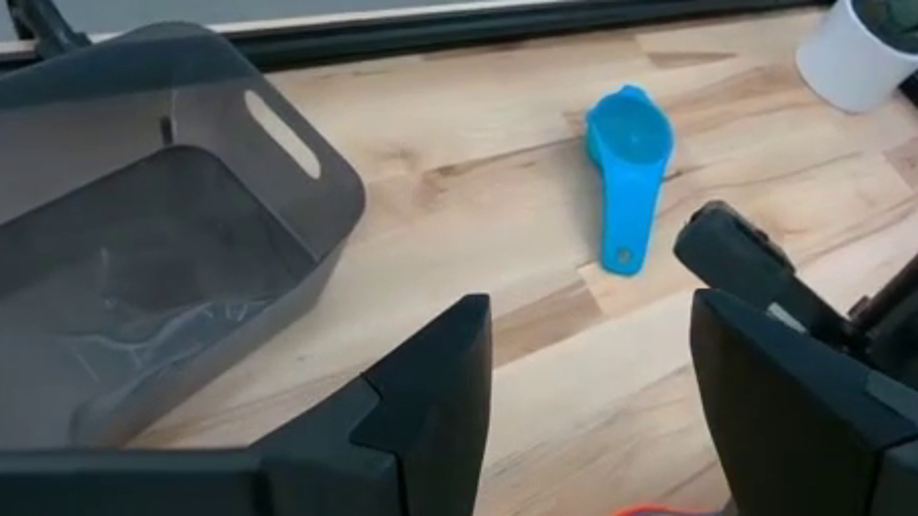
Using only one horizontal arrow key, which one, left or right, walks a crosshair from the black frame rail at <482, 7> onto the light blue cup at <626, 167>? right
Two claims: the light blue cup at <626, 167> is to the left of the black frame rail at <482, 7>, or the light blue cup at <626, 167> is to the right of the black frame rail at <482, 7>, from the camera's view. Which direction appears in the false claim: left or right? left
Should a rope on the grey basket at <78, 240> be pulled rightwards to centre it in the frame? yes
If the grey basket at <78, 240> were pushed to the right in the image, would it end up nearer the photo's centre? yes
